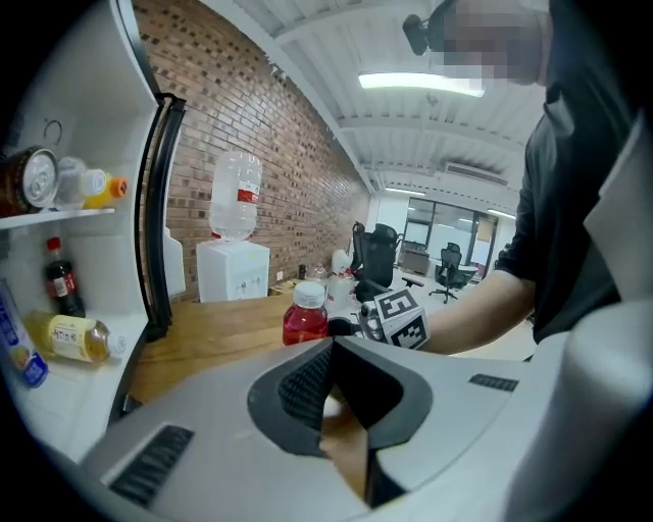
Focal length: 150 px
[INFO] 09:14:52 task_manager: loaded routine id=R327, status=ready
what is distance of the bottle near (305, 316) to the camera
around 200mm
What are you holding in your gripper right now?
Nothing that I can see.
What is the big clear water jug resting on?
A white box-shaped stand.
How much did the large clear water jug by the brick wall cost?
I can't tell the jug's price from the photo.
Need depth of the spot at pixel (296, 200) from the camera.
around 1678mm
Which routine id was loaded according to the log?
The loaded routine id was R327.
